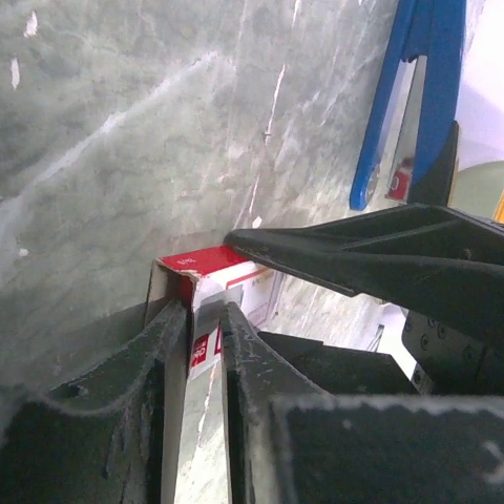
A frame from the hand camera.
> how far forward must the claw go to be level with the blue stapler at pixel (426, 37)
19.5 cm.
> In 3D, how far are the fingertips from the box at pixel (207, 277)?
1.3 cm.
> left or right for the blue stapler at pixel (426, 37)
Right.
